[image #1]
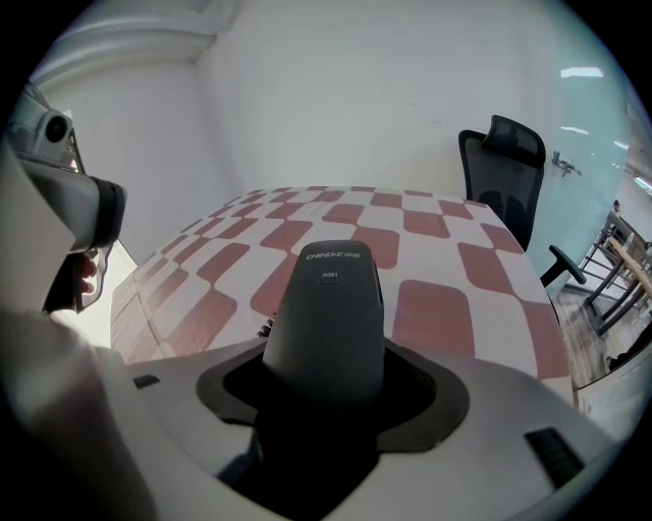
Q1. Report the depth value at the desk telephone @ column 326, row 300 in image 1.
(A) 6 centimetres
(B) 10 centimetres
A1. B

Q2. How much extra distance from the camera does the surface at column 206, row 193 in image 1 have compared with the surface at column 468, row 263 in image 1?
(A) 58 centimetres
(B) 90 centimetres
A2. B

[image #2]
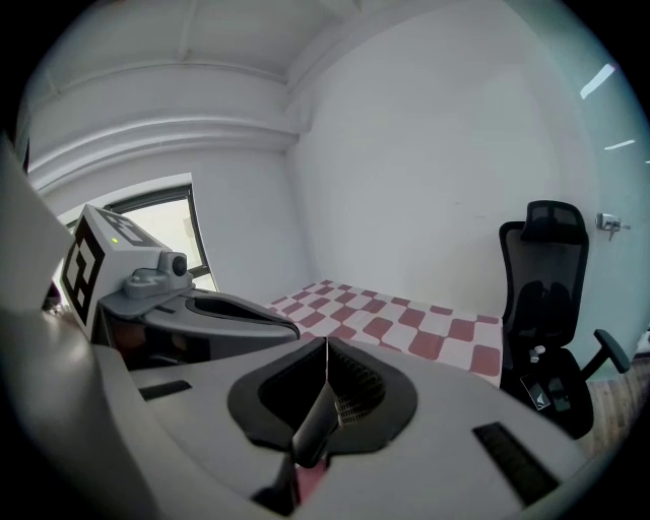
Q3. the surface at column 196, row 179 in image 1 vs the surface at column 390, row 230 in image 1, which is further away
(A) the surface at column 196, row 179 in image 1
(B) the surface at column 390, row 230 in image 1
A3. A

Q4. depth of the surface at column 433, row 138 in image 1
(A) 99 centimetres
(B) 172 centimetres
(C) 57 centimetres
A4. C

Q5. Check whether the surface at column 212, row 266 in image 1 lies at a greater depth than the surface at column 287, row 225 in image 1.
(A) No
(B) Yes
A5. A

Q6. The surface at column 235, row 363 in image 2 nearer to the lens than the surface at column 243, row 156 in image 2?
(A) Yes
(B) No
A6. A

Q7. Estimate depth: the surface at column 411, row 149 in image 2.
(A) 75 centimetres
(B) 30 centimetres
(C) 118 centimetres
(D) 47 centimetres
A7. A

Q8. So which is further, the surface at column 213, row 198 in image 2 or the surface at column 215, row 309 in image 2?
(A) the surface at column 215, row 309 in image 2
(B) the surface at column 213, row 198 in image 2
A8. B

